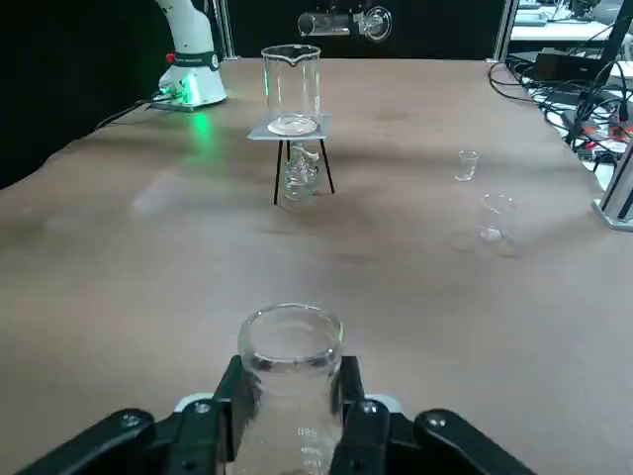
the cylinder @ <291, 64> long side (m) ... 0.136
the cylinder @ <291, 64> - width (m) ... 0.087
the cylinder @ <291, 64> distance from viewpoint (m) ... 0.559
